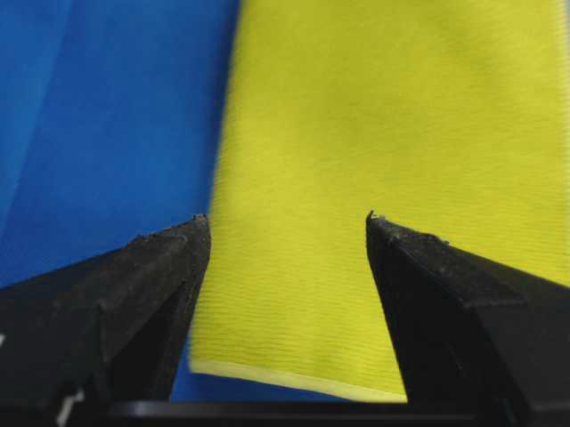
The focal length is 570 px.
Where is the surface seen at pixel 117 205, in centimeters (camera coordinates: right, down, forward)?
(-6.7, -0.2, 23.9)

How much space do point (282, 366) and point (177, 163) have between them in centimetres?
9.6

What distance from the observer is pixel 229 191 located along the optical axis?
0.235 meters

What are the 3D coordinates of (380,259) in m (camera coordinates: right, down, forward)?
(0.027, 0.012, 0.143)

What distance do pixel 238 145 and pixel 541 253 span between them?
0.132 m

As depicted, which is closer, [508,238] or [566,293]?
[566,293]

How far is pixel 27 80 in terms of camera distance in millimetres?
259

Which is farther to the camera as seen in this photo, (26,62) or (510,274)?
(26,62)

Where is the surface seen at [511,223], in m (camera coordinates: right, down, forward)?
(0.097, 0.006, 0.232)

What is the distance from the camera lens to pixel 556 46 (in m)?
0.250

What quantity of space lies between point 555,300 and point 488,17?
0.648ft

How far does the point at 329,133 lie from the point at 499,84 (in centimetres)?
7.7

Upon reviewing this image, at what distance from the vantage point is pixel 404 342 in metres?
0.131

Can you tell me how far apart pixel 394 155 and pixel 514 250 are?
6.2 cm

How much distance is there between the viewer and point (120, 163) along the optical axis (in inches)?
9.65

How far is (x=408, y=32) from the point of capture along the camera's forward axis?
0.822 feet

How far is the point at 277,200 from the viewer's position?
23.5 cm

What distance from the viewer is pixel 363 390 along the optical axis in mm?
214

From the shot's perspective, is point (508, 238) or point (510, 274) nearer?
point (510, 274)

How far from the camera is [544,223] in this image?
0.761 feet

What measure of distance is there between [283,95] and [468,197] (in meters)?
0.089
